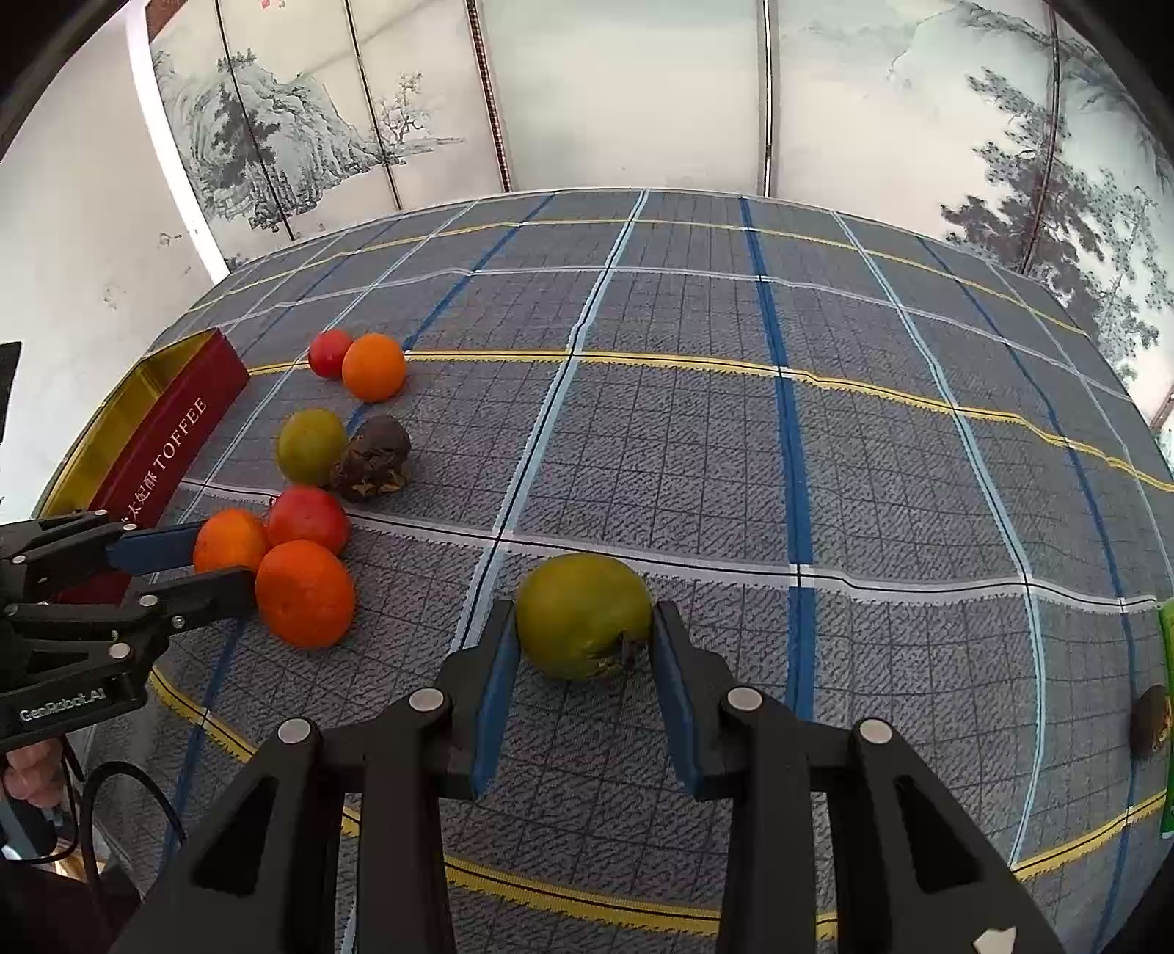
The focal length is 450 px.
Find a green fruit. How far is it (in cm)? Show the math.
Position in the image: (577, 604)
Edge pixels: (515, 616), (651, 616)
Size in the image = 651 - 515 = 136 px
Real size ≈ 3.5 cm
Distance = focal length · real size / size in the image = 450 · 3.5 / 136 = 11.6 cm
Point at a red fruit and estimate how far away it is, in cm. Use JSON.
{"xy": [303, 511], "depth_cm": 14.5}
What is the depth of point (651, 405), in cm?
19.3
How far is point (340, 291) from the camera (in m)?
0.338
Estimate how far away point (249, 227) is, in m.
1.076
